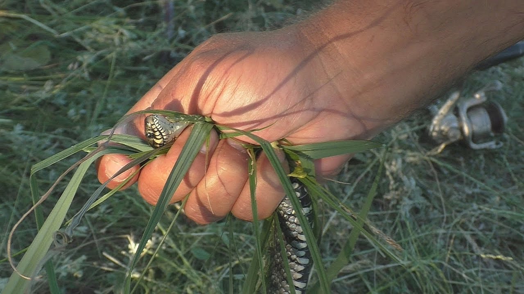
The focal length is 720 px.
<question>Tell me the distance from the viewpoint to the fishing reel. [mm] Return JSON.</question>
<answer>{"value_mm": 641}</answer>
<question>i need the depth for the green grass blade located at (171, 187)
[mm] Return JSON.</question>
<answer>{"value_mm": 372}</answer>
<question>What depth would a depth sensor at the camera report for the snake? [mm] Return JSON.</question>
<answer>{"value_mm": 430}</answer>
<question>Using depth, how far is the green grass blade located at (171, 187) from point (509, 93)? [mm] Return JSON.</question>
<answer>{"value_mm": 441}</answer>
